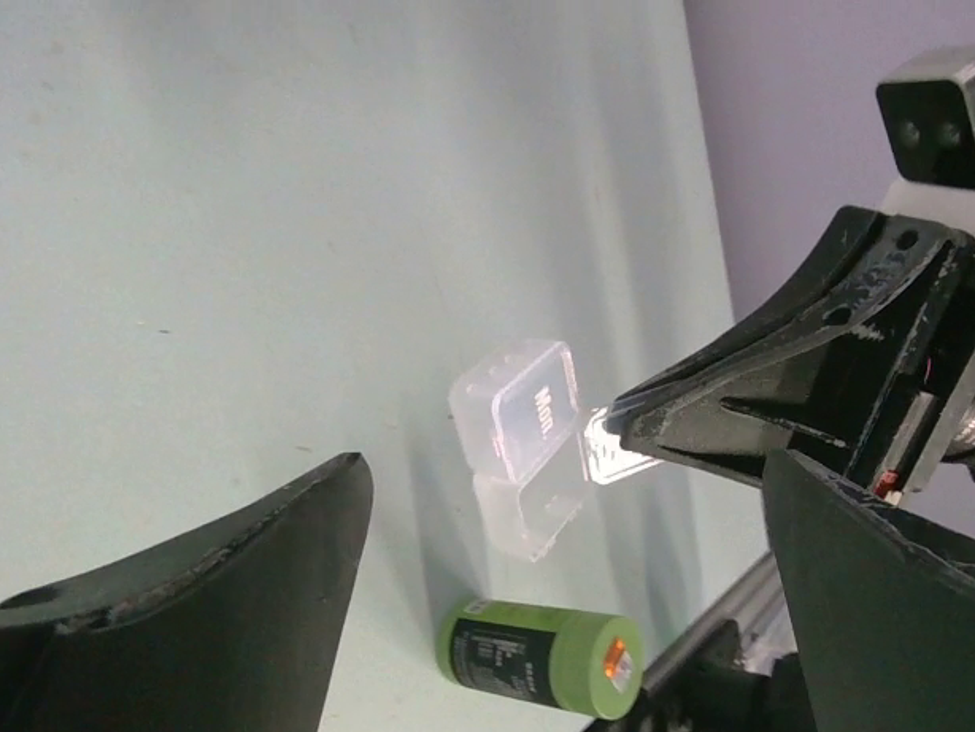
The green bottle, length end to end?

11.4 centimetres

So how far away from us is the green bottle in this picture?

33.8 centimetres

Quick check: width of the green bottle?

4.7 centimetres

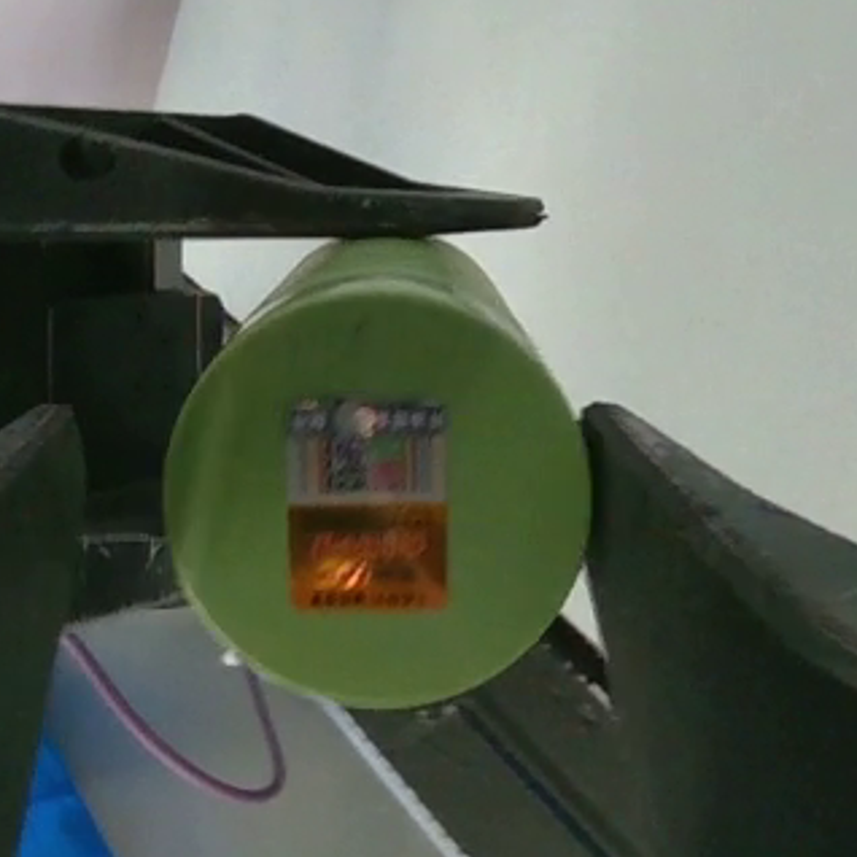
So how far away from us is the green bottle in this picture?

13.3 centimetres

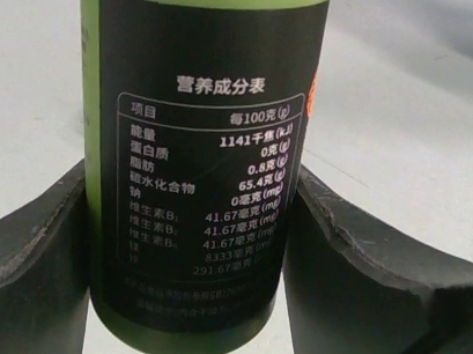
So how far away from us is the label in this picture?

8.6 centimetres

